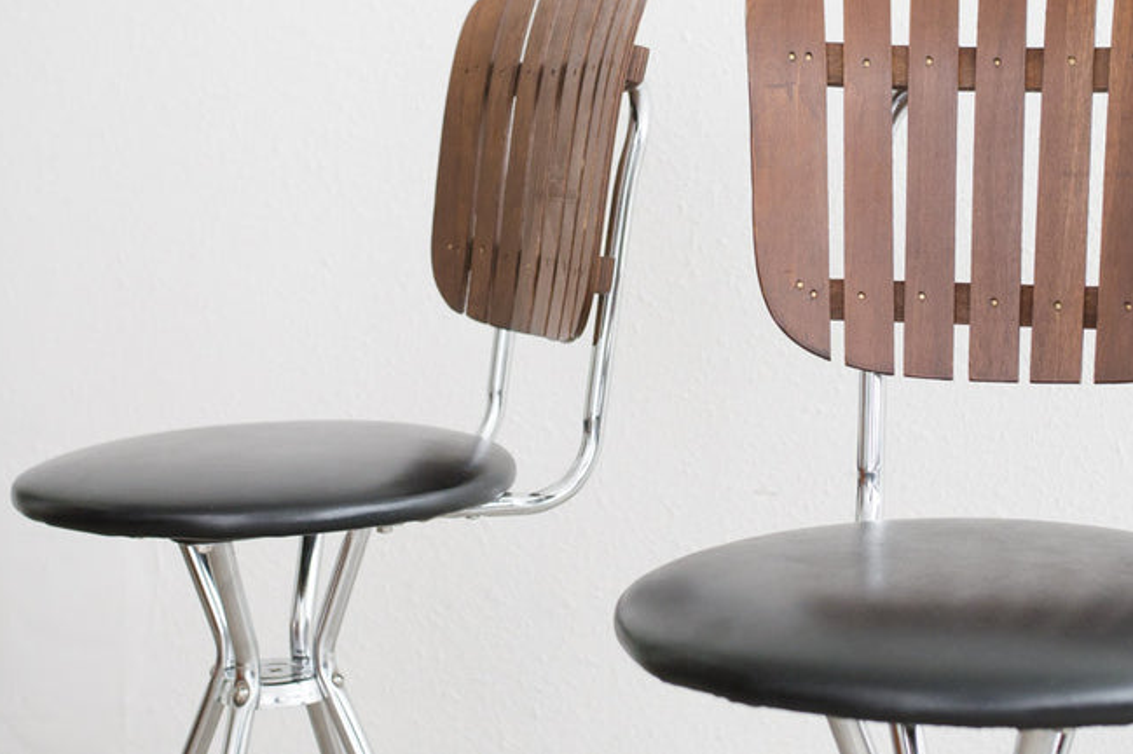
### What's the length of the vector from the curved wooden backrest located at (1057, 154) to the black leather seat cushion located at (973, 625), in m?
around 0.384 metres

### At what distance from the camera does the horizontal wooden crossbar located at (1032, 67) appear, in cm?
around 141.0 centimetres

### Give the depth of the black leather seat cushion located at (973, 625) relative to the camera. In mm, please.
around 1102 millimetres

